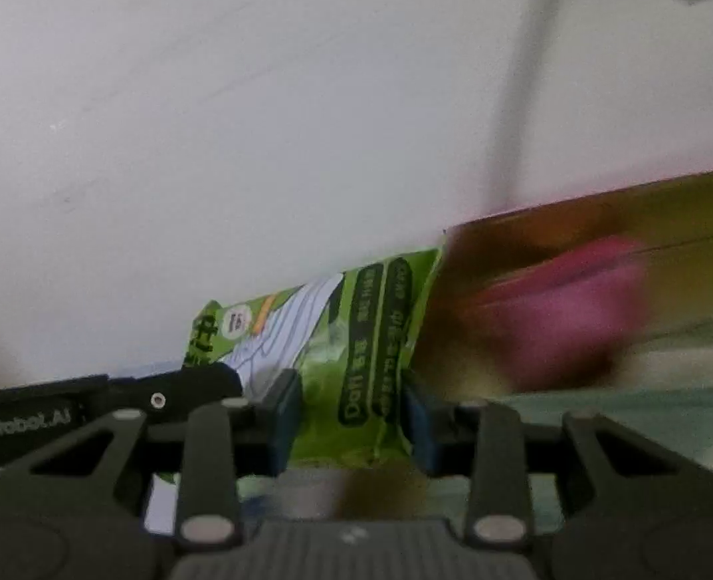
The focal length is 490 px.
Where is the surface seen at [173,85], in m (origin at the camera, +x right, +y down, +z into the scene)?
(-0.147, -0.164, 0.356)

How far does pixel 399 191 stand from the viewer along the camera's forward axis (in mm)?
382

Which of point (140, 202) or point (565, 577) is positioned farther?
point (140, 202)

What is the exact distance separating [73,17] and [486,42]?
0.341 meters

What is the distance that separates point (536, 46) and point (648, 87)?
94mm

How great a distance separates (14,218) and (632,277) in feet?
1.946

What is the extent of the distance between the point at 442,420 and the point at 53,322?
596 millimetres

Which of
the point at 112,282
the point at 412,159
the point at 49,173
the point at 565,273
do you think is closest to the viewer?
the point at 565,273

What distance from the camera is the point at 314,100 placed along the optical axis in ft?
1.149

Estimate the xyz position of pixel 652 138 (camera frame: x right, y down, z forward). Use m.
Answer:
(0.229, -0.115, 0.321)

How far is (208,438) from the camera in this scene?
0.083 m

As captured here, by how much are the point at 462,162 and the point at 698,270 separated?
7.73 inches

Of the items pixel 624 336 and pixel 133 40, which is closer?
pixel 624 336

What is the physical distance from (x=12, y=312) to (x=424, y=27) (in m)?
0.609

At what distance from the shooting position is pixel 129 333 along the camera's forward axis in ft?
1.722

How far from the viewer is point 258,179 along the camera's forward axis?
0.394 meters

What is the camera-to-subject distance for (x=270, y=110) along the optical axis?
0.359 m

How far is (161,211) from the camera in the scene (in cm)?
42.5

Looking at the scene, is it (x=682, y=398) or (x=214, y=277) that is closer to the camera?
(x=682, y=398)

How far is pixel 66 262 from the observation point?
48.2 centimetres

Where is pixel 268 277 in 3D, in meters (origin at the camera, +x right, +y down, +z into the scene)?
(-0.080, -0.012, 0.447)

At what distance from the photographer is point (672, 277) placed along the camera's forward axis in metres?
0.301

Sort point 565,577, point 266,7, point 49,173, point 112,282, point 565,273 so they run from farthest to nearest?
point 112,282 > point 49,173 > point 266,7 > point 565,273 > point 565,577
